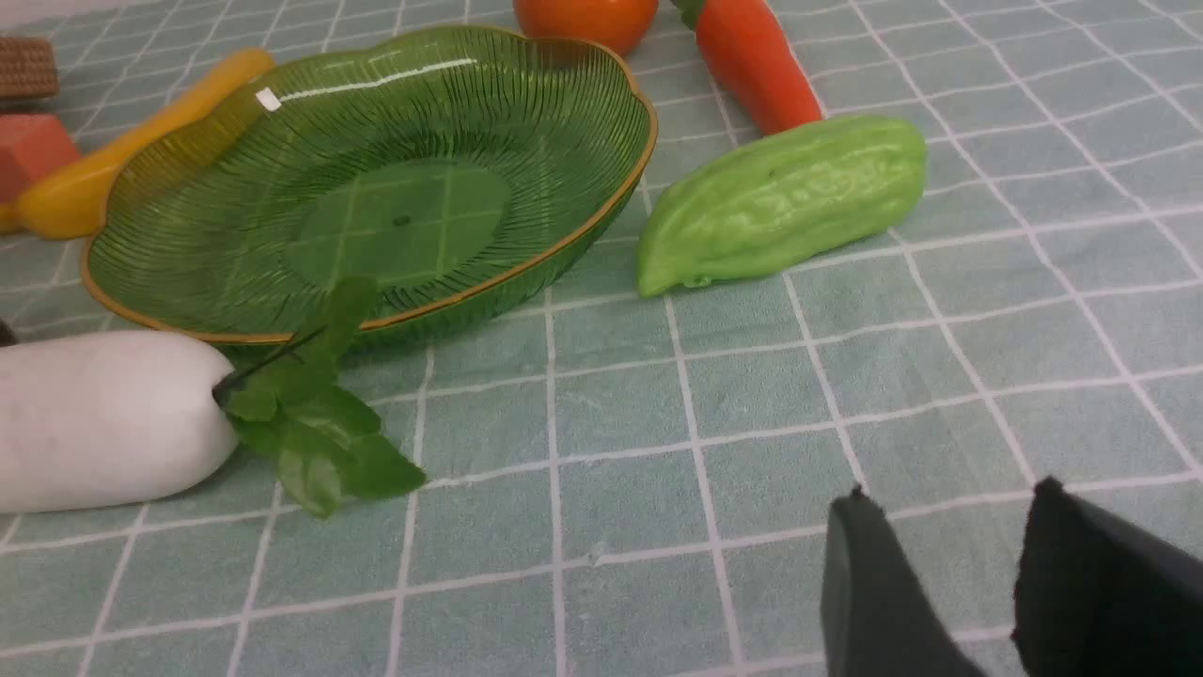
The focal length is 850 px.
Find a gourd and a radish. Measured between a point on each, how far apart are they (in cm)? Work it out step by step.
Gourd: at (784, 197), depth ≈ 30.9 cm
Radish: at (102, 418), depth ≈ 26.2 cm
Gap across the image ≈ 23.1 cm
Depth gap = 30.9 - 26.2 = 4.7 cm
Total distance = √(gap across the image² + depth gap²) = √(23.1² + 4.7²) = 23.6 cm
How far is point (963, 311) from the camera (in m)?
0.308
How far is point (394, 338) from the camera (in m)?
0.311
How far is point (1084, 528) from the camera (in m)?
0.097
